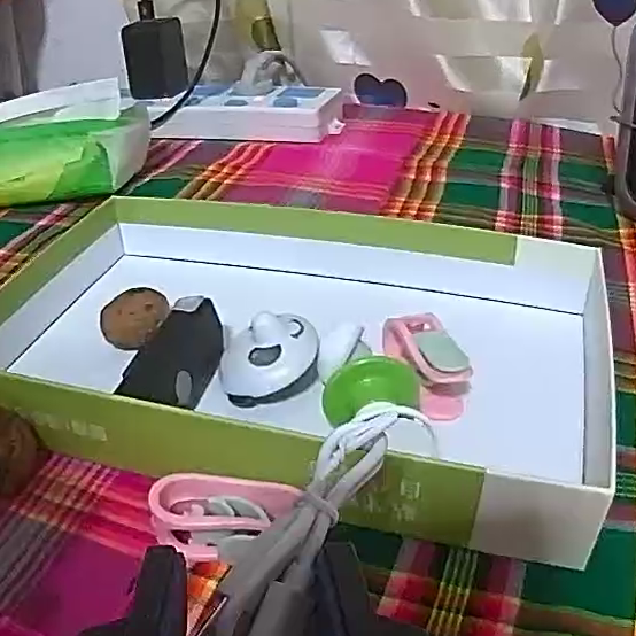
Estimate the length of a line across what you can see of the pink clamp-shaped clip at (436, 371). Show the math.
Actual span ≈ 4.3 cm
Edges: (401, 316), (462, 411)
Apparent span = √((462 - 401)² + (411 - 316)²) = 113 px
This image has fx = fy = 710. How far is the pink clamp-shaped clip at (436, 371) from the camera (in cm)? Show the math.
Distance = focal length × actual span / apparent span = 710 × 4.3 / 113 = 27.0 cm
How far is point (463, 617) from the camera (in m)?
0.19
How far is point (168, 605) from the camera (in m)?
0.10
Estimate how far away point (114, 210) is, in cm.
35.6
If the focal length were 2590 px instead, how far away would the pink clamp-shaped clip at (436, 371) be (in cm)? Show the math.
Distance = focal length × actual span / apparent span = 2590 × 4.3 / 113 = 98.6 cm
